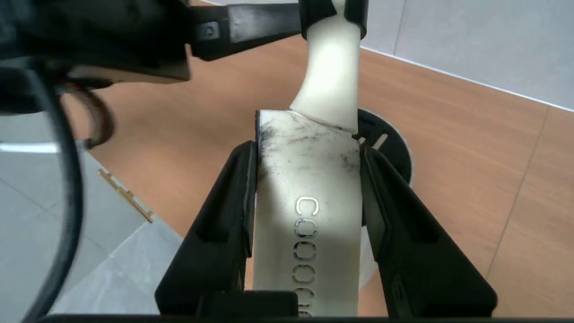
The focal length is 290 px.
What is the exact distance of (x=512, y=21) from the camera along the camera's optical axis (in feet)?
1.67

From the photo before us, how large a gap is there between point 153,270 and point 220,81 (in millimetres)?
900

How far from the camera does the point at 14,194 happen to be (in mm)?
872

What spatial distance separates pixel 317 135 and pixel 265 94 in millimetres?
583

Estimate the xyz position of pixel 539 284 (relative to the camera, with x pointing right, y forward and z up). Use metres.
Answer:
(0.321, 0.372, -0.157)

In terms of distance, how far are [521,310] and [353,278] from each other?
0.38 metres

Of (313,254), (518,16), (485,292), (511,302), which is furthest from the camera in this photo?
(518,16)

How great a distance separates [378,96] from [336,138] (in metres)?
0.55

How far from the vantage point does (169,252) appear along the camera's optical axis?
124.3 centimetres

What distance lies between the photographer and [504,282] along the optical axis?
377 millimetres

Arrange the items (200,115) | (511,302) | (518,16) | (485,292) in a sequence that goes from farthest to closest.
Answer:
(200,115)
(518,16)
(511,302)
(485,292)

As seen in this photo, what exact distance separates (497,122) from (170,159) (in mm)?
623

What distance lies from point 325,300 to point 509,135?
57.8 cm

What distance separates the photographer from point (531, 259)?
1.286 feet

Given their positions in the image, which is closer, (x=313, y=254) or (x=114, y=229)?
(x=313, y=254)

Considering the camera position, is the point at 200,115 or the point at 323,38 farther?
the point at 200,115

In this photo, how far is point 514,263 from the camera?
39.1 centimetres

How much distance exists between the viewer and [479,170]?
0.49 meters

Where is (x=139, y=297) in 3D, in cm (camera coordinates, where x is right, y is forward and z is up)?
(-58.4, 116.8, -54.3)

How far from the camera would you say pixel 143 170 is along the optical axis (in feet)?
1.83

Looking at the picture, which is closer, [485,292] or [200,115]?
[485,292]

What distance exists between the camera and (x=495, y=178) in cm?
47.7

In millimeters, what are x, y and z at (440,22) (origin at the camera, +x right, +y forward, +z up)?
(309, 584, 276)
